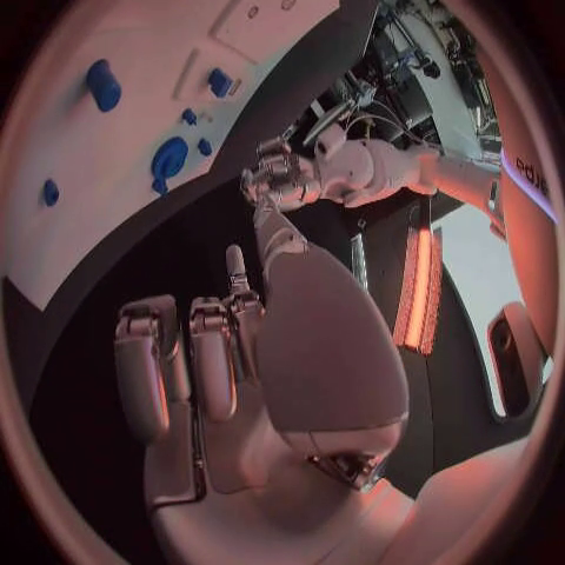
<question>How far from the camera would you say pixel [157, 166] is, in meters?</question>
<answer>0.163</answer>
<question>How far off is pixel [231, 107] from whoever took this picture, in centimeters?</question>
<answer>20.9</answer>
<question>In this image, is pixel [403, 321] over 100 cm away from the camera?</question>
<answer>no</answer>
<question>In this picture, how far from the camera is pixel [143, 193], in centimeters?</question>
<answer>18.7</answer>
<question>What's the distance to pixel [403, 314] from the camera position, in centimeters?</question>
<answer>43.0</answer>
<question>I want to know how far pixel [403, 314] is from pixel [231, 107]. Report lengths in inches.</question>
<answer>25.2</answer>
